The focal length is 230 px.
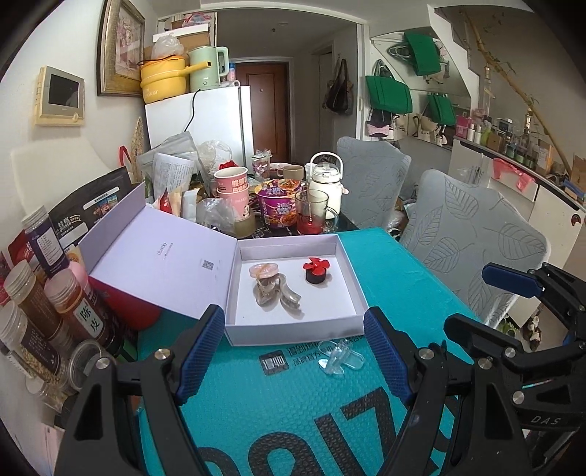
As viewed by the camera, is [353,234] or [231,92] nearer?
[353,234]

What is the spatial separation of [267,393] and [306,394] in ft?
0.18

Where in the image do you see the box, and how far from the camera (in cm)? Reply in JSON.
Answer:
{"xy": [358, 293], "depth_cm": 36.8}

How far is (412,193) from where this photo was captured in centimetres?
190.3

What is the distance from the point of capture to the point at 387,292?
0.42 meters

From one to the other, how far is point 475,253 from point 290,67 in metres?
3.92

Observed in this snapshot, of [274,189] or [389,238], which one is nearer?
[389,238]

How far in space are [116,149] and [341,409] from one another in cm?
99.2

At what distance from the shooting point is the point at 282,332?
0.32 metres

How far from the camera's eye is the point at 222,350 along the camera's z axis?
32.3 centimetres

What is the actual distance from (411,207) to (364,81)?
1.19 meters

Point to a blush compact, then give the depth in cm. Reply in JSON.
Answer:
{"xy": [264, 271], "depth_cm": 39.7}

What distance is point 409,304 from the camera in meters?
0.39

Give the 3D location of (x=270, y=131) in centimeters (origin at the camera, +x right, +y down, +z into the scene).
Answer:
(-37.3, -207.4, 361.1)

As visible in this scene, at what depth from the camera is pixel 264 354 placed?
32.0 centimetres

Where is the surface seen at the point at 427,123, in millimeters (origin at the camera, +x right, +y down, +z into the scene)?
(1452, -1327, 1808)

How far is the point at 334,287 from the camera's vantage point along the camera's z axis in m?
0.43

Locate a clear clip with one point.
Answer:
[338,357]

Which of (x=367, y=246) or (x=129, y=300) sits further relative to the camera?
(x=367, y=246)

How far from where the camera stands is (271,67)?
2.92m
